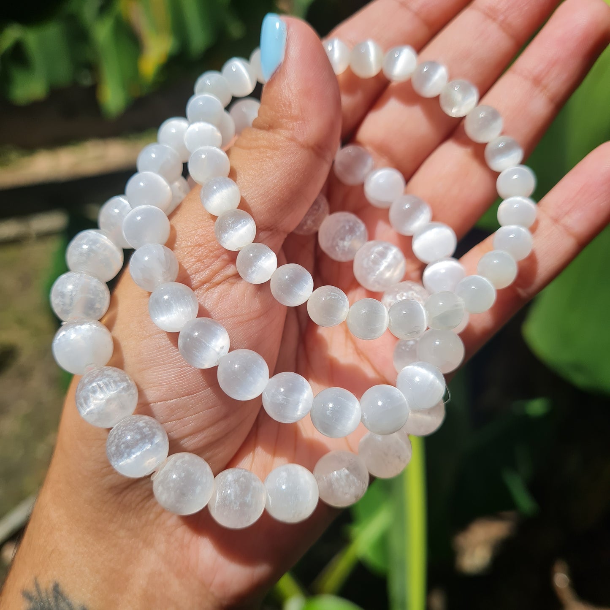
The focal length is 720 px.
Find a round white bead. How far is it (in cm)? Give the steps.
Pixel: (237, 498)
Endpoints: (230, 528), (244, 469)
Apparent size = √((244 − 230)² + (528 − 469)²) = 61 px
True size ≈ 1.2 cm
Distance from the camera = focal length × true size ÷ apparent size = 720 × 1.2 ÷ 61 = 14.2 cm
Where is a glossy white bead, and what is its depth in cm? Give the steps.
Pixel: (106, 396)
Endpoints: (78, 410), (134, 382)
Apparent size = √((134 − 78)² + (410 − 382)²) = 63 px
True size ≈ 1.2 cm
Distance from the camera = focal length × true size ÷ apparent size = 720 × 1.2 ÷ 63 = 13.7 cm
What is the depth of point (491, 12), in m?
0.183
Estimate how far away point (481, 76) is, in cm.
18.8
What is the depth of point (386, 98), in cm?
18.9
